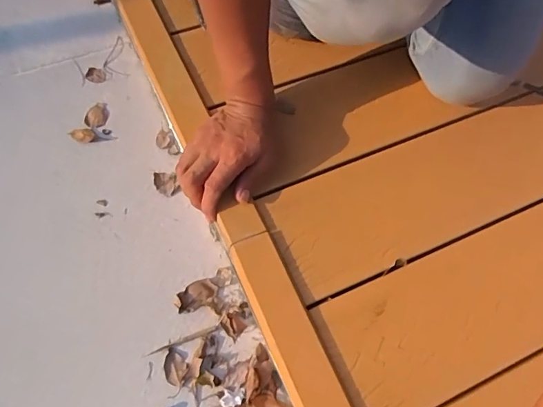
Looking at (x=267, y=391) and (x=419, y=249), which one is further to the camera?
(x=419, y=249)

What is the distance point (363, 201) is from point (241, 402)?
27.7cm

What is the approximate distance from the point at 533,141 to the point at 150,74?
1.714ft

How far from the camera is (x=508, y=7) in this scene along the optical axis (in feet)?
1.727

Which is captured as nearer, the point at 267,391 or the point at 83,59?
the point at 267,391

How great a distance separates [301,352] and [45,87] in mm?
508

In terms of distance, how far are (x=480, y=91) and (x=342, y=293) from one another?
11.80 inches

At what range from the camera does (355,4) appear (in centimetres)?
32.9

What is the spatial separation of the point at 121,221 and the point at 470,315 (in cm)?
42.6

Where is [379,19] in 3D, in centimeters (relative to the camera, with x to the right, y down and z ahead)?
(7.7, -13.1, 33.5)

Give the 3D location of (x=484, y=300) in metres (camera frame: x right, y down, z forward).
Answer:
(0.240, 0.110, 0.522)

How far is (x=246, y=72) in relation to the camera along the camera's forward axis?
1.707 ft

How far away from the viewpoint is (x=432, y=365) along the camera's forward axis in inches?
18.97

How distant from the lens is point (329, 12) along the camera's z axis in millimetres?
349

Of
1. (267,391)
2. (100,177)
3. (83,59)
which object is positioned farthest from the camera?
(83,59)

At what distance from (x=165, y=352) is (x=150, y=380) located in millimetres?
33

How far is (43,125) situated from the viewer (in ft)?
2.050

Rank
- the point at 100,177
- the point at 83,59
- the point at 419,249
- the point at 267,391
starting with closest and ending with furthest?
1. the point at 267,391
2. the point at 419,249
3. the point at 100,177
4. the point at 83,59

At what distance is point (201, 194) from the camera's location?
523 millimetres

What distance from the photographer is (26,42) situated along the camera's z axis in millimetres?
668

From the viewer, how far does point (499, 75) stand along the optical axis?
1.808ft

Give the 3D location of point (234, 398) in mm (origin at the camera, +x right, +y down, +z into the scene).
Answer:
(-39, 206, 475)

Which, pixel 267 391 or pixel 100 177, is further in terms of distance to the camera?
pixel 100 177
